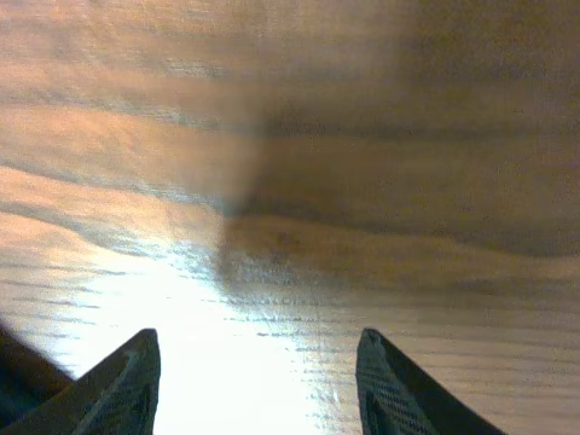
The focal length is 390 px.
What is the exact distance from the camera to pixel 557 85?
125 millimetres

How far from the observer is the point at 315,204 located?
0.13 m

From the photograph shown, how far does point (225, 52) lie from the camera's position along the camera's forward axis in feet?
0.40

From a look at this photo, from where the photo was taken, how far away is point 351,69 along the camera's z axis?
123 millimetres

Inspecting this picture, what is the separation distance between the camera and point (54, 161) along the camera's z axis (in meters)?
0.12

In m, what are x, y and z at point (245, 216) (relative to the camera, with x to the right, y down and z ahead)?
(-0.014, 0.000, 0.126)

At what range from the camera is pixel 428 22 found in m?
0.12

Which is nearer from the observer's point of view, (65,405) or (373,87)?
(65,405)

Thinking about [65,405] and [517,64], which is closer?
[65,405]

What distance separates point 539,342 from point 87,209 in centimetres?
15.3

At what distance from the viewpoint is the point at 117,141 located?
12.3 centimetres

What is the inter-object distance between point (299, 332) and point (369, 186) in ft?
0.17

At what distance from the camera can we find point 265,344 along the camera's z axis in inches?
5.13

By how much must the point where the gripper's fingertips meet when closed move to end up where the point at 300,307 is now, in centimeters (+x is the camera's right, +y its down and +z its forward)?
(1.1, -0.5, 3.5)

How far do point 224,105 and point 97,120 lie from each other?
0.04 m

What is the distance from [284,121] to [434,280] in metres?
0.07

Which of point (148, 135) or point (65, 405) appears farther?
point (148, 135)

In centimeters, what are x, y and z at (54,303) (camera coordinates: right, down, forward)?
(-8.0, 3.0, 12.7)

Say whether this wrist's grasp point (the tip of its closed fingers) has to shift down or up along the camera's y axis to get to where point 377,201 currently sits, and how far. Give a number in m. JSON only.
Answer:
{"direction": "up", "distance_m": 0.040}

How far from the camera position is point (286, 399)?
5.20 inches

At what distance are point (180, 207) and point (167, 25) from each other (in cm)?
5.8

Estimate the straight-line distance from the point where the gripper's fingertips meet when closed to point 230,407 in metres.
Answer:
0.05

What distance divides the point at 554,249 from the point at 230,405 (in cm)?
11.6

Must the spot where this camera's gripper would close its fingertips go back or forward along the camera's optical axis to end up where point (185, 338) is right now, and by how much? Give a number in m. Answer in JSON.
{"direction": "forward", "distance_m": 0.035}

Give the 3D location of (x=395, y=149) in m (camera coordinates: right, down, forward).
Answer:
(0.033, -0.021, 0.126)
